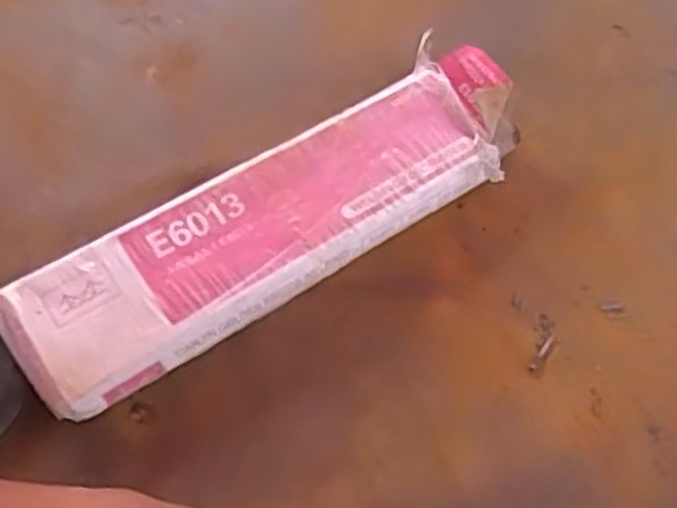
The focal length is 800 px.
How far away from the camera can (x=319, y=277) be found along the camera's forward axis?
498 millimetres

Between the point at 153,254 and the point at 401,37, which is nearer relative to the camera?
the point at 153,254

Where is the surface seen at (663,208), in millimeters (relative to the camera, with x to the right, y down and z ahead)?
(220, -31, 533)

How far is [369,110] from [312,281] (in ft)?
0.402

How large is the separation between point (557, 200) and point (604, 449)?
169mm

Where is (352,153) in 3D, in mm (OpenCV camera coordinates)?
(9, -65, 515)

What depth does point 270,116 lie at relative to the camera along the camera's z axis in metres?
0.565

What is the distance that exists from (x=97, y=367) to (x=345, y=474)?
151 millimetres

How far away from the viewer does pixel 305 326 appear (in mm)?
497

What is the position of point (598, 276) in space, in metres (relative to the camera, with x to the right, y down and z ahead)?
(0.170, 0.015, 0.515)

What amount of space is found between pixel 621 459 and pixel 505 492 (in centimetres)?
7.4

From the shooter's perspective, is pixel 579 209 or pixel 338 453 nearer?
pixel 338 453

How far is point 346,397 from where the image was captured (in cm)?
47.8

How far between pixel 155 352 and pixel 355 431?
0.124 metres

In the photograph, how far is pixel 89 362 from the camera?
1.478 feet

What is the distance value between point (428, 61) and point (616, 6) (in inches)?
6.59

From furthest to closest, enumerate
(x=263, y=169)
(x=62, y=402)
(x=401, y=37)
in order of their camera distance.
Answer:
(x=401, y=37) > (x=263, y=169) > (x=62, y=402)

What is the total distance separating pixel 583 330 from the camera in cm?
50.3

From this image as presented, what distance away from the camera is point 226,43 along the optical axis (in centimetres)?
59.2

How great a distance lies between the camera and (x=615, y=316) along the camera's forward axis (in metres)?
0.507

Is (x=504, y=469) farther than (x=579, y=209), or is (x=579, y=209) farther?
(x=579, y=209)

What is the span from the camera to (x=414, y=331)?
1.633 ft

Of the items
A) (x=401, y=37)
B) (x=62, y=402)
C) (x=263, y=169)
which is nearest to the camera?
(x=62, y=402)
